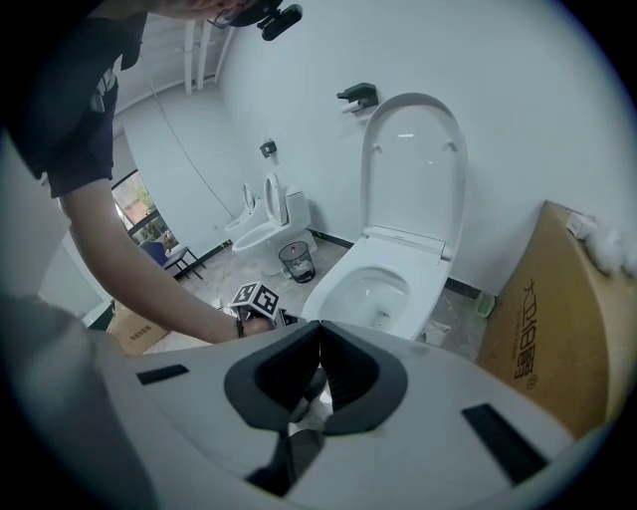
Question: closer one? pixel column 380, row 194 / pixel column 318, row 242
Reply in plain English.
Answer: Pixel column 380, row 194 is closer to the camera.

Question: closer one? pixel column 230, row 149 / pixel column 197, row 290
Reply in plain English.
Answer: Pixel column 197, row 290 is closer to the camera.

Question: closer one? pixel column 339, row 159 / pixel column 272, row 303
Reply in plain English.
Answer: Pixel column 272, row 303 is closer to the camera.

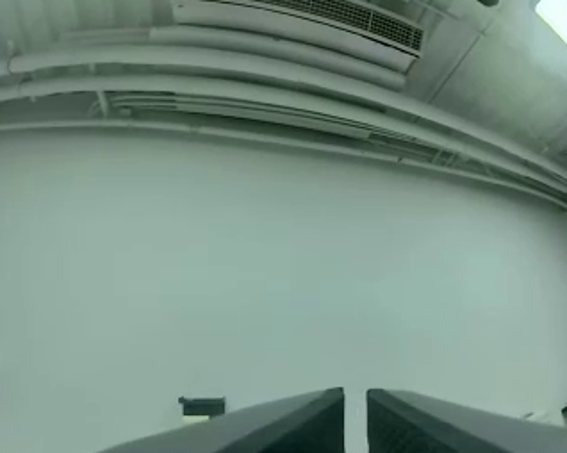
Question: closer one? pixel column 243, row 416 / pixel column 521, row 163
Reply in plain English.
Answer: Pixel column 243, row 416 is closer to the camera.

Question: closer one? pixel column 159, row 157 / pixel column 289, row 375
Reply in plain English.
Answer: Pixel column 289, row 375 is closer to the camera.

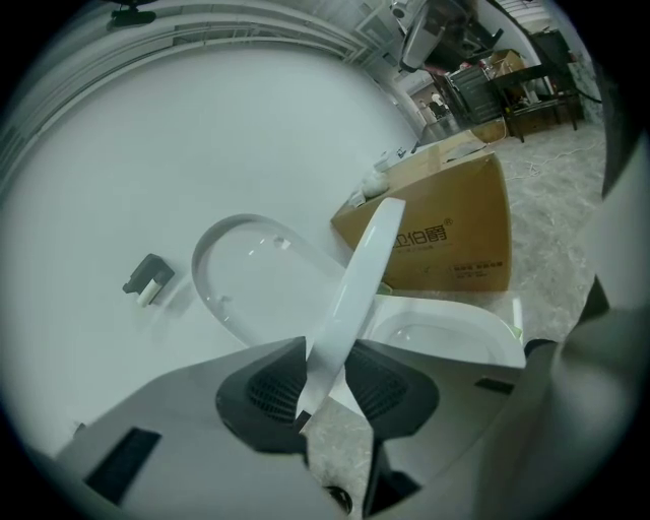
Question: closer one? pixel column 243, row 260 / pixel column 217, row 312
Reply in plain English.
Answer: Pixel column 217, row 312 is closer to the camera.

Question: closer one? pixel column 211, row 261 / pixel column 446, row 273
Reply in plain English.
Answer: Pixel column 211, row 261 is closer to the camera.

